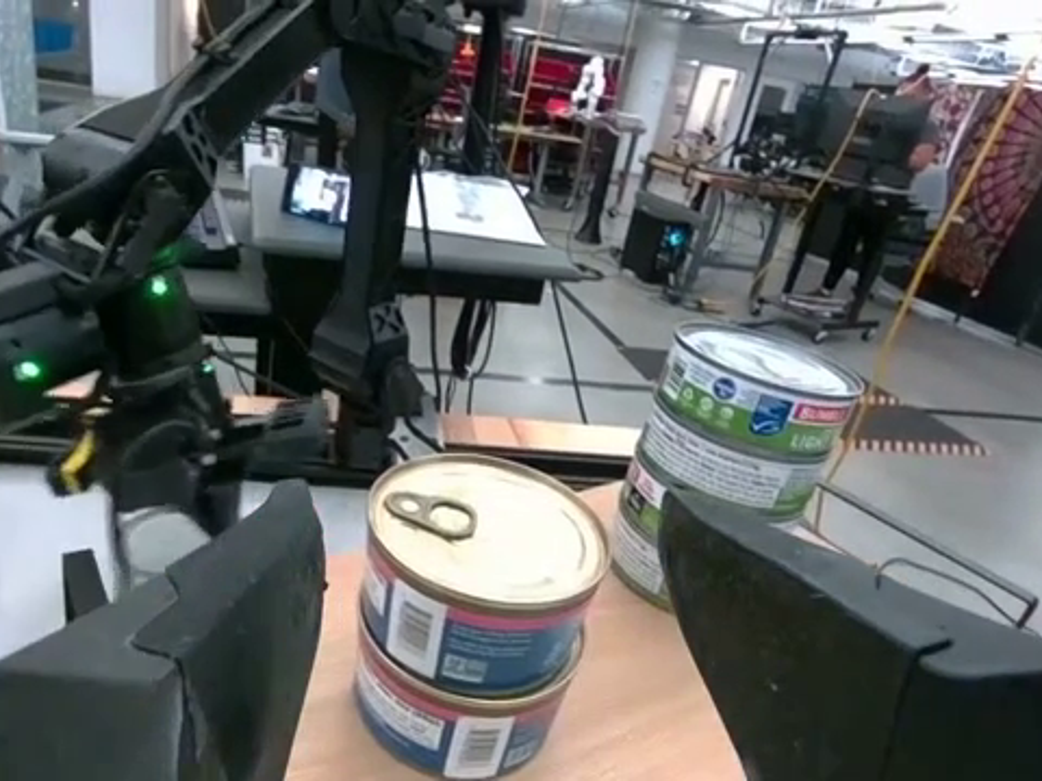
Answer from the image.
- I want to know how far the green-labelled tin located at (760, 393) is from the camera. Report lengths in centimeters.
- 30.1 cm
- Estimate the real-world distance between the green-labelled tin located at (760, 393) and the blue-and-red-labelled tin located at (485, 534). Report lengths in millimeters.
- 147 mm
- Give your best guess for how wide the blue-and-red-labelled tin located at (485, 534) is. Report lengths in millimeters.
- 74 mm
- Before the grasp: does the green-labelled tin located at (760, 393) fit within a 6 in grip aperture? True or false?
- true
